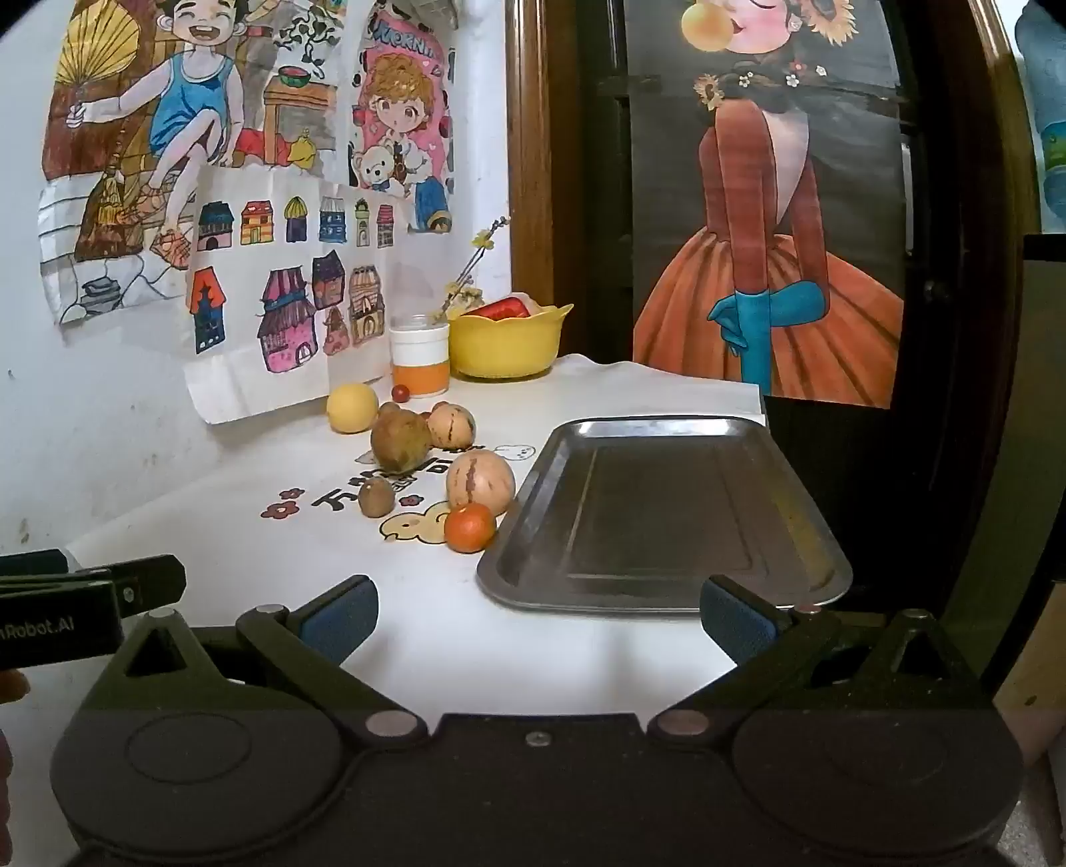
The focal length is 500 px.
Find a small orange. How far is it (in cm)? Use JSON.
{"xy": [472, 525], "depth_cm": 30.0}
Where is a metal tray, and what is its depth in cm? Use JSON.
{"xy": [623, 513], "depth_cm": 34.7}
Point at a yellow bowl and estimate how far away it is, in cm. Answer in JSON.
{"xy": [486, 347], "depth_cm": 68.9}
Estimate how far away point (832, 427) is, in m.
0.963
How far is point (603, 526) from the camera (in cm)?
33.3
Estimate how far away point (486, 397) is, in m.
0.666
